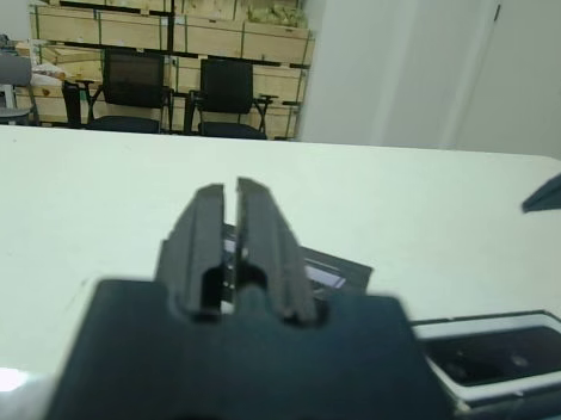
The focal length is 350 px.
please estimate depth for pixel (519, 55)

It's roughly 8.6 ft from the lens.

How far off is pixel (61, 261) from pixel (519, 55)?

roughly 10.3 ft

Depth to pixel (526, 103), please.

It's about 8.5 ft away.

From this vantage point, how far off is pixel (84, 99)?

7.7 ft, roughly.

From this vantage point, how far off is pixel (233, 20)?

Somewhere near 8.7 ft.

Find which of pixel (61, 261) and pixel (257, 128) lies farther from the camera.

Pixel (257, 128) is further.

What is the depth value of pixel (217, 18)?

About 8.7 ft from the camera.

